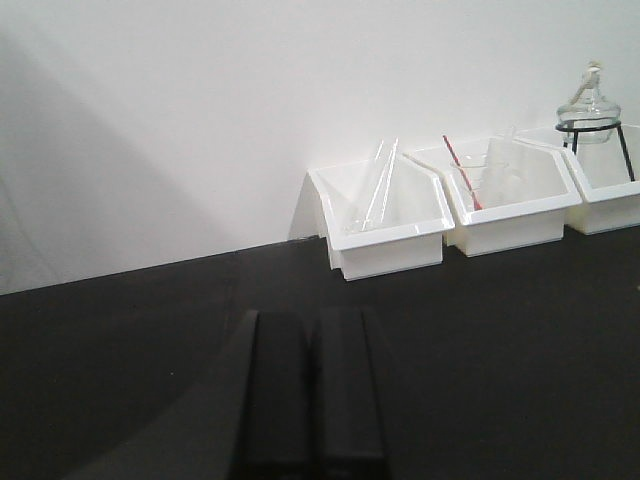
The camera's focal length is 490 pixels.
Estimate the distance from the camera to the spot at (476, 318). Give it in centimetres. -> 50.7 centimetres
Does the spot at (244, 82) or the spot at (341, 435) sit farther from the camera? -> the spot at (244, 82)
Tell me the distance from the camera to the spot at (258, 45). Give it in centimetres. -> 75.5 centimetres
Depth of the spot at (638, 168) from the viewer in centimetres? -> 71.3 centimetres
What's the camera's distance to the spot at (603, 245) in centimetres? -> 62.0 centimetres
What distance is the spot at (411, 140) from the camera at in centimetres? -> 82.2 centimetres
Could you tell me how far apart the spot at (258, 45) and the spot at (411, 140) really are in centimetres? -> 28.9 centimetres
